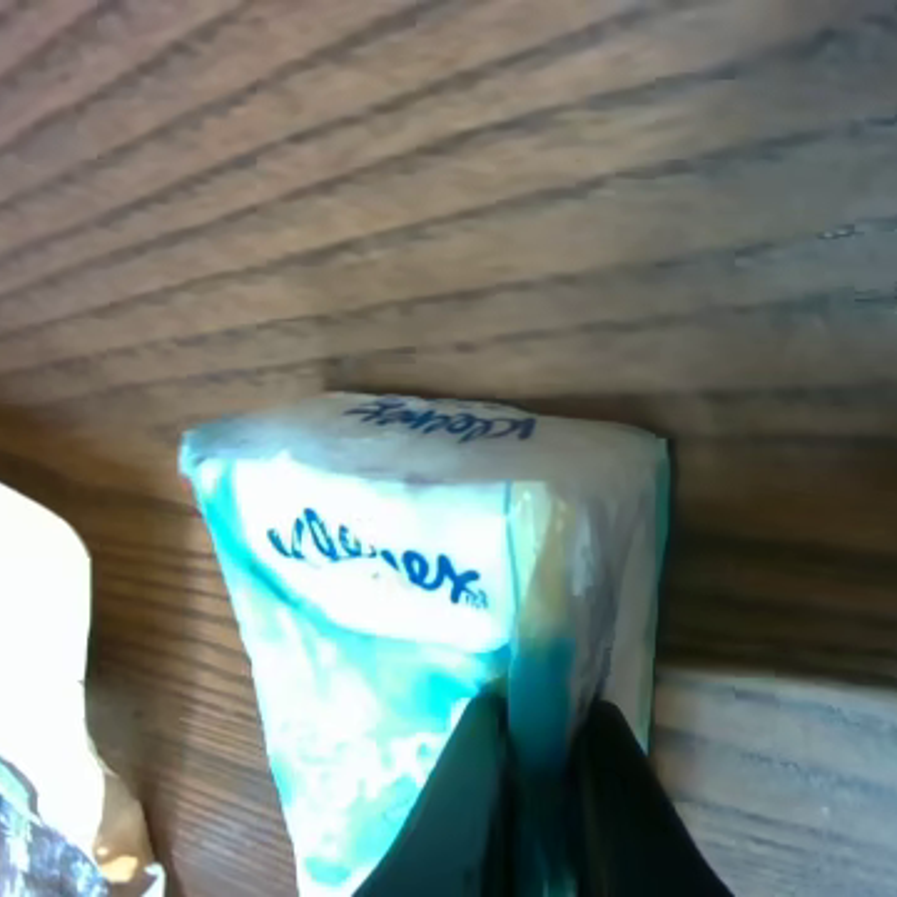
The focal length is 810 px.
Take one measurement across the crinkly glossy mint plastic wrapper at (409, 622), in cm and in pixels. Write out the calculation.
Real size ≈ 5.3 cm
Endpoints: (253, 666), (659, 553)
Size in the image = sqrt((659 - 253)^2 + (666 - 553)^2) = 421 px
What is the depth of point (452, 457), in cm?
8.3
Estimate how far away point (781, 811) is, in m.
0.10
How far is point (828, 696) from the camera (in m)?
0.09
